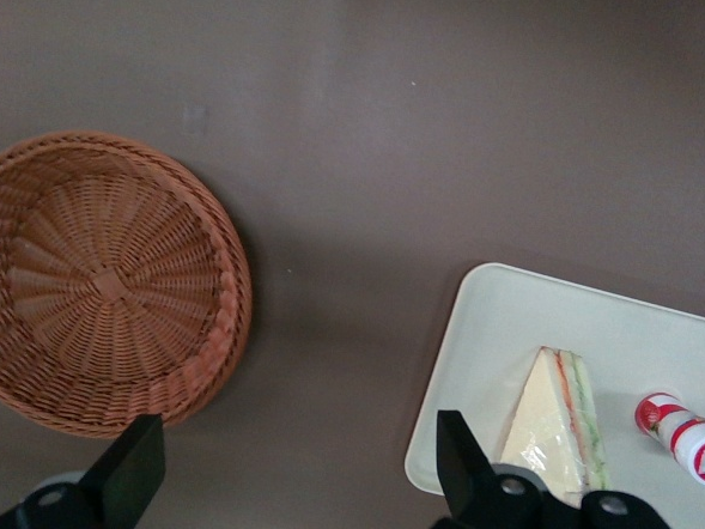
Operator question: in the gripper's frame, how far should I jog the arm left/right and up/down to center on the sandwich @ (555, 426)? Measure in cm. right by 22.5 and down by 15.9
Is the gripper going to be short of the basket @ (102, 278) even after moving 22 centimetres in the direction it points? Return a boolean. True
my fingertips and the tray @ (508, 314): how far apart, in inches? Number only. 14.7
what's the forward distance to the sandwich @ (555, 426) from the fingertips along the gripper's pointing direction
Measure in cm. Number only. 24.7
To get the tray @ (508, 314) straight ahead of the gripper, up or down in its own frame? down
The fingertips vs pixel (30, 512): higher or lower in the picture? Higher
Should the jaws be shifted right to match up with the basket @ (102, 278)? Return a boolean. False
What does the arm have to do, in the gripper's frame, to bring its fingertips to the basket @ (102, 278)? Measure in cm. left by 21.8, down by 2.8 and forward by 30.5
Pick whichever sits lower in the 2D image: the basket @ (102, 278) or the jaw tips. The jaw tips
